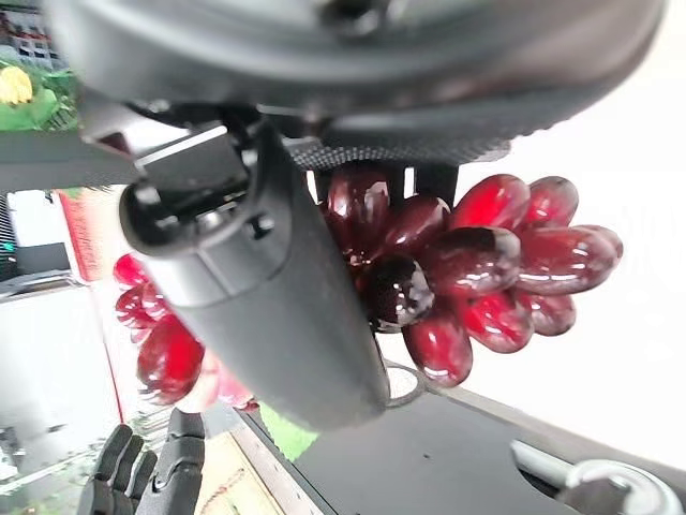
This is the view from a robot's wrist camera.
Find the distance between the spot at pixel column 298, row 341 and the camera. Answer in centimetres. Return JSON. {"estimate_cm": 6.7}
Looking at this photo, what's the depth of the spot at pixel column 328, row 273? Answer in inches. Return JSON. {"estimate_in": 2.7}
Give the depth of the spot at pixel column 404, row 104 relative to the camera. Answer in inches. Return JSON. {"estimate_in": 2.1}
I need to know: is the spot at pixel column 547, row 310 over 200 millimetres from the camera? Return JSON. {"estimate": false}
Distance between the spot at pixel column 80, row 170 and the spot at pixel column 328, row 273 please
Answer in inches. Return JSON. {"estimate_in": 7.8}
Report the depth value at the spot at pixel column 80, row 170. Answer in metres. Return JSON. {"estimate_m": 0.188}
